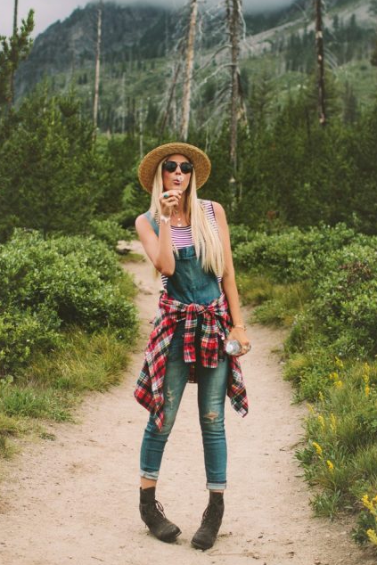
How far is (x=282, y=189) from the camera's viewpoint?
734 inches

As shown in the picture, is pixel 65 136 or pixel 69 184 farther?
pixel 65 136

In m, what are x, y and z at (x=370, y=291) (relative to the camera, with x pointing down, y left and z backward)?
(0.12, -2.26, -7.55)

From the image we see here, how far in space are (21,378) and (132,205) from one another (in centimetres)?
1692

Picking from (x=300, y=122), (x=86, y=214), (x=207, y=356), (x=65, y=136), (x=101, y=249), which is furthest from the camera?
(x=300, y=122)

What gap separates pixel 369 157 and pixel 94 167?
311 inches

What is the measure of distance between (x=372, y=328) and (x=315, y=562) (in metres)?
3.85

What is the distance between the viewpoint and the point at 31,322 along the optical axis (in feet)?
23.5

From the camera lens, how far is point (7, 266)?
7.66 metres

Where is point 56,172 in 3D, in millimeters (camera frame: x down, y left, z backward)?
(-2214, 2653, -12138)

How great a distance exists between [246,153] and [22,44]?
38.7 ft

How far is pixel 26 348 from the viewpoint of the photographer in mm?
6564

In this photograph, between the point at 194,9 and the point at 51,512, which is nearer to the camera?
the point at 51,512

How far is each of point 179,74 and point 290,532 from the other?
2285 centimetres

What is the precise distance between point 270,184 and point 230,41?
174 inches

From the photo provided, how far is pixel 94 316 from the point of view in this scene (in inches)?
340

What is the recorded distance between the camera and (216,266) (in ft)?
11.7

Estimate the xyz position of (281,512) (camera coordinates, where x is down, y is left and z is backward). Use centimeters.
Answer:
(165, -66, -433)

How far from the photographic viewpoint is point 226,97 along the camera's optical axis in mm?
20335

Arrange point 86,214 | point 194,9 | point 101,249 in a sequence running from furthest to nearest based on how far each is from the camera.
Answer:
point 194,9, point 86,214, point 101,249

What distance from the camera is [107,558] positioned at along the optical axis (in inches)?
141

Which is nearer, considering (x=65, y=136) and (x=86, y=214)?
(x=86, y=214)

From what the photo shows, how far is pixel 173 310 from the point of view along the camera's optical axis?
141 inches
